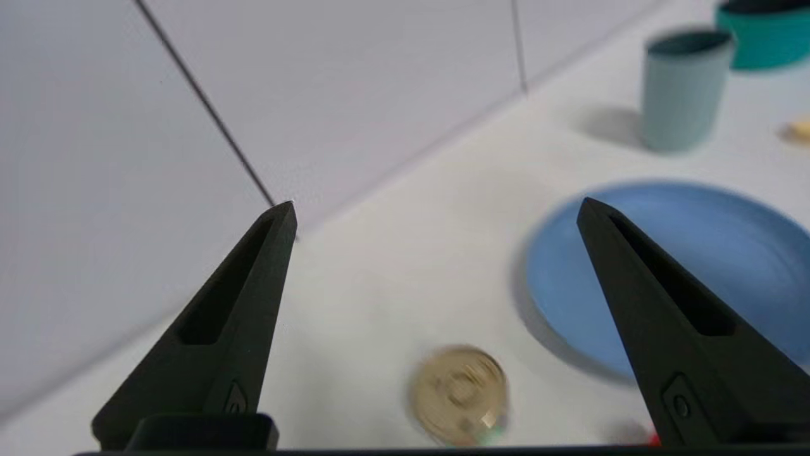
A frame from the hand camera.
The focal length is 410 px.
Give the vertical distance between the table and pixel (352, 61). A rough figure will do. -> ~16 cm
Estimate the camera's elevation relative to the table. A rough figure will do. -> ~29 cm
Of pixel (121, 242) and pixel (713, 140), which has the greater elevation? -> Pixel (121, 242)
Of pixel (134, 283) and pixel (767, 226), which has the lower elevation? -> Pixel (767, 226)
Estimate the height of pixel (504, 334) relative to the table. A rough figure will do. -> ~0 cm
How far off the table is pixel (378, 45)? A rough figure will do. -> ~16 cm
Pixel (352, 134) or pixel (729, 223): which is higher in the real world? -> Pixel (352, 134)
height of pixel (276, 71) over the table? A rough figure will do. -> ~18 cm
